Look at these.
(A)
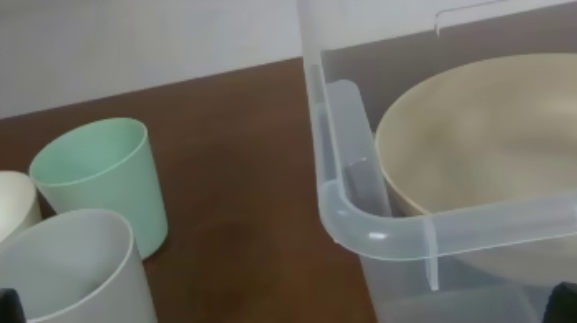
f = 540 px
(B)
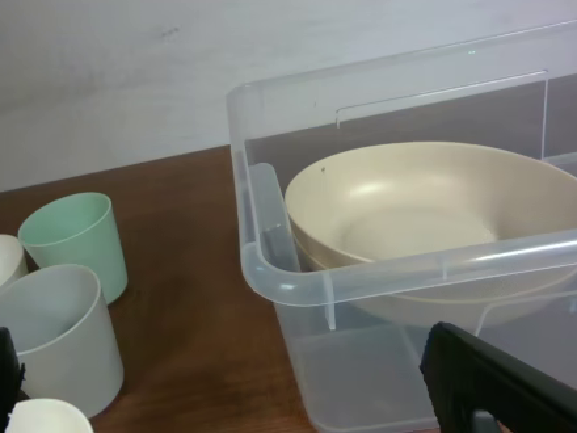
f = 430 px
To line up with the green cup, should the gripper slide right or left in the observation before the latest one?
left
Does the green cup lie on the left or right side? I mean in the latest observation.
left
